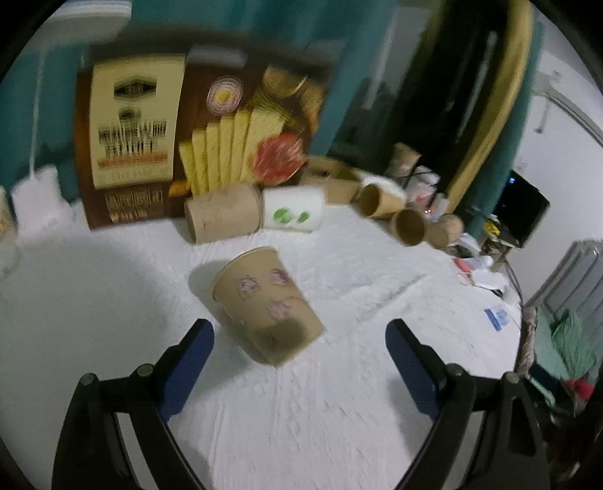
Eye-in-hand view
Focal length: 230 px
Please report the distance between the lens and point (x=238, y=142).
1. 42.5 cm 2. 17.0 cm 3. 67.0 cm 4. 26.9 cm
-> 4.
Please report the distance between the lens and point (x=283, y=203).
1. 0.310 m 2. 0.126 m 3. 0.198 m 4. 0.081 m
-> 1.
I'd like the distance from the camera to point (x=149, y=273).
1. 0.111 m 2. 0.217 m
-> 2.
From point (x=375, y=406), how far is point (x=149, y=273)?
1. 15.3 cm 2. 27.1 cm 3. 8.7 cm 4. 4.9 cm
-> 2.
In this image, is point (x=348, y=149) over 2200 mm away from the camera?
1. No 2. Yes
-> 1.
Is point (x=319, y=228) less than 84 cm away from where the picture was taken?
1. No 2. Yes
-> 2.
